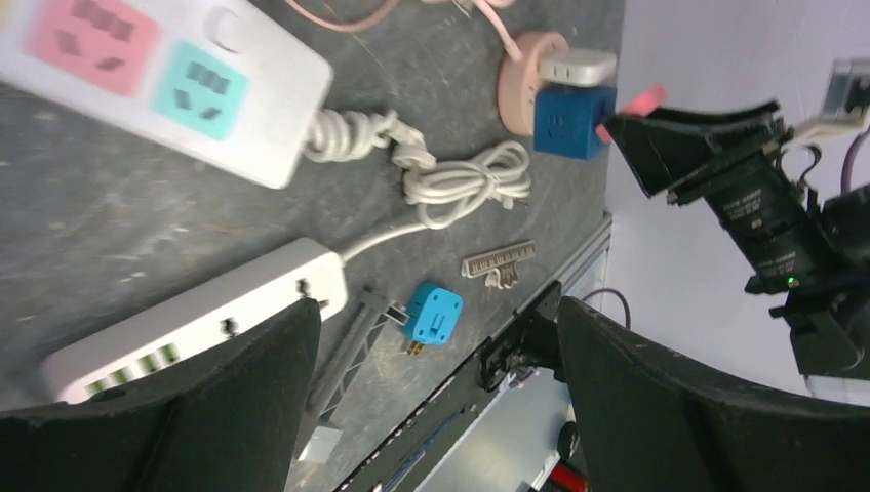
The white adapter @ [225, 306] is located 15.1 cm from the end effector's fingertips.
